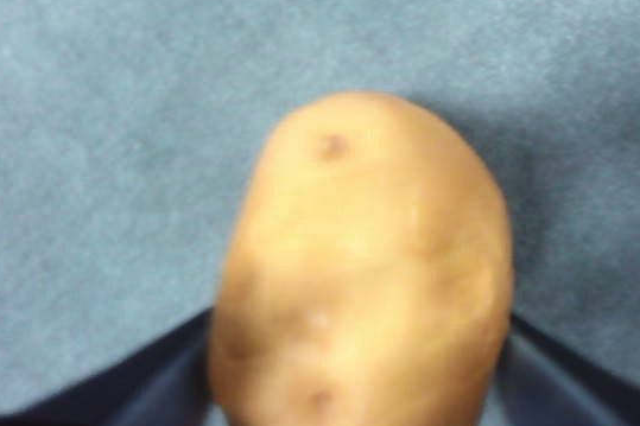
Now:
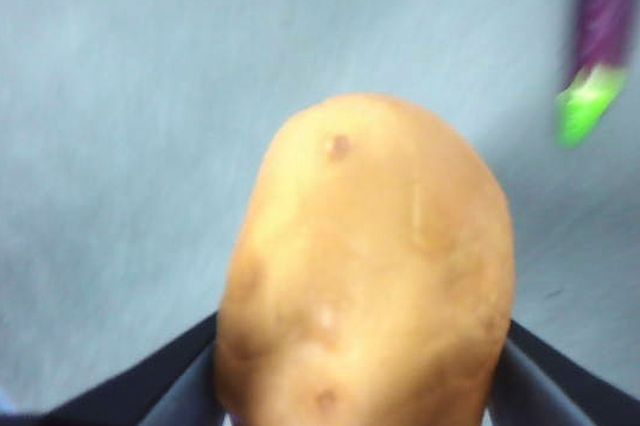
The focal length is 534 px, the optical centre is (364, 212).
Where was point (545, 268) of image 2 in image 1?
out of view
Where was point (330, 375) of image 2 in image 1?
moved
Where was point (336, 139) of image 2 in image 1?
moved
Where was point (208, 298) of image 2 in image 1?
hidden
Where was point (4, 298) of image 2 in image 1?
out of view
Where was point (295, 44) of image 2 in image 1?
out of view
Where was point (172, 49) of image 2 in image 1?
out of view
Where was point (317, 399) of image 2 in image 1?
moved
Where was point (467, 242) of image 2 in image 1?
moved
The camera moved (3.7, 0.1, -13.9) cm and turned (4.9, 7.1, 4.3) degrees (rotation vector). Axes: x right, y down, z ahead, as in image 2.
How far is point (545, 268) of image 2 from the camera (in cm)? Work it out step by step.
In image 1: out of view, so can't triangulate
Depth by eye ~ 27.7 cm
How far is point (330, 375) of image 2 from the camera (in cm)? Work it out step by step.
In image 1: it moved, so can't triangulate
Depth by eye ~ 7.9 cm
